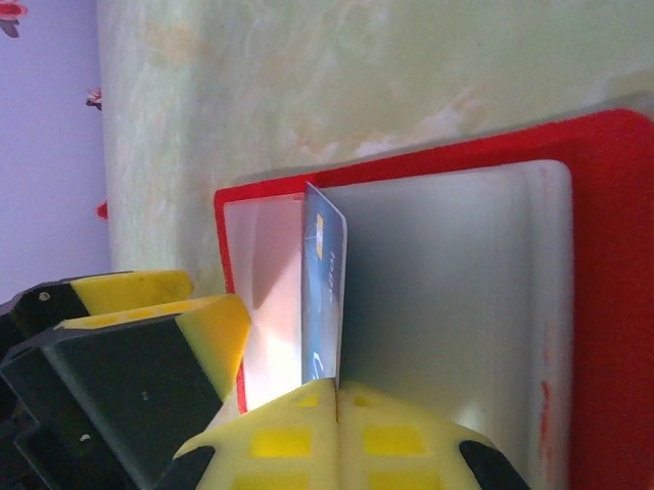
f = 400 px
From the camera's point of view, is the open card holder at pixel (613, 255) or the teal card at pixel (325, 276) farther away? The teal card is further away.
From the camera's point of view, is the spot at pixel (217, 143) or the spot at pixel (52, 254) farther away? The spot at pixel (52, 254) is further away.
From the camera's point of view, is the spot at pixel (42, 447) or the spot at pixel (130, 191) farther away? The spot at pixel (130, 191) is further away.
